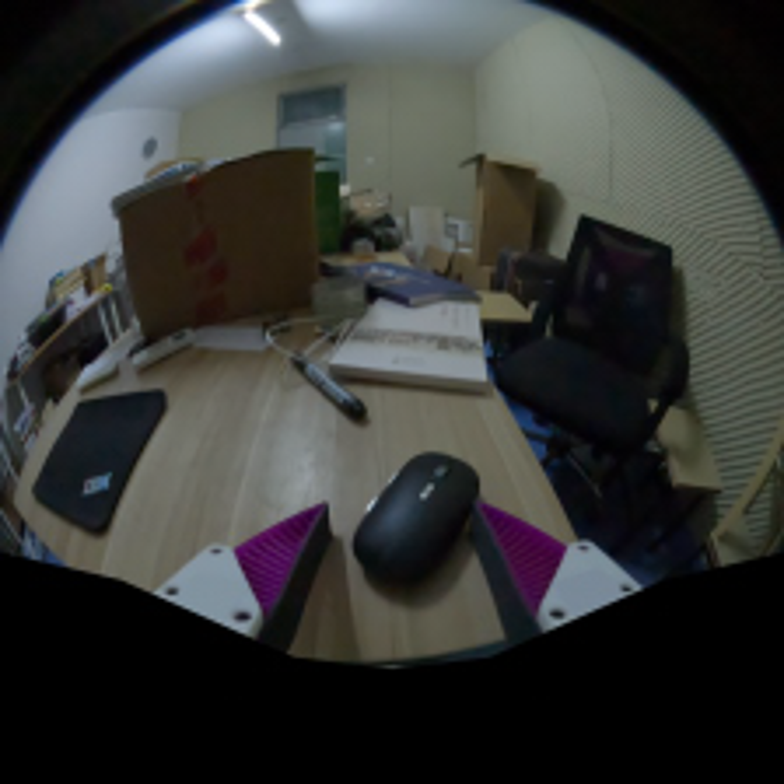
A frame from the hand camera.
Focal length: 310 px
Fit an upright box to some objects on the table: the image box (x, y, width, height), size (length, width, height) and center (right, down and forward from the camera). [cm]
black computer mouse: [354, 452, 126, 132], [8.2, 5.1, 4.4], [1.5, 8.1, 17.2] cm

